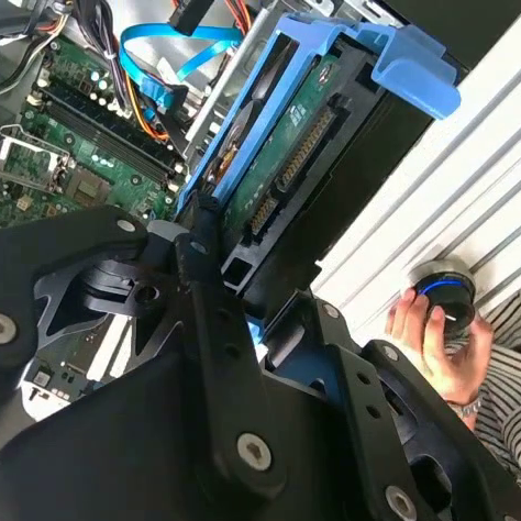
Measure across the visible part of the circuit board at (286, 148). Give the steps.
True size ≈ 5.8 cm
Edges: (226, 244), (337, 68)
Apparent size = √((337 - 226)² + (244 - 68)²) = 208 px
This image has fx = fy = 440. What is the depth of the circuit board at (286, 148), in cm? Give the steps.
Depth = focal length · true size / apparent size = 440 · 5.8 / 208 = 12.3 cm
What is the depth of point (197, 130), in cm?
27.6
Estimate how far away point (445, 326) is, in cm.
45.8
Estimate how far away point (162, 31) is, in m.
0.28
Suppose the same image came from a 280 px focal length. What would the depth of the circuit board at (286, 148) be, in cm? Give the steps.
Depth = focal length · true size / apparent size = 280 · 5.8 / 208 = 7.8 cm
